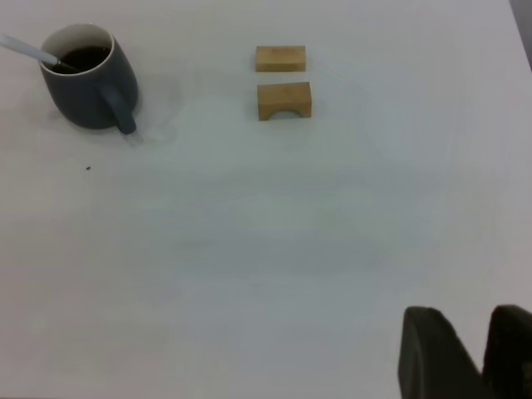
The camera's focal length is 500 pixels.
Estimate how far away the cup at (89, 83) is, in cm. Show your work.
True size ≈ 9.2 cm
Edges: (53, 99), (130, 65)
Size in the image = √((130 − 53)² + (99 − 65)²) = 84 px
Distance = focal length × true size ÷ size in the image = 500 × 9.2 ÷ 84 = 54.8 cm
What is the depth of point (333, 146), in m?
0.579
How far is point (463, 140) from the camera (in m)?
0.584
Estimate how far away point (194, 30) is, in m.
0.669
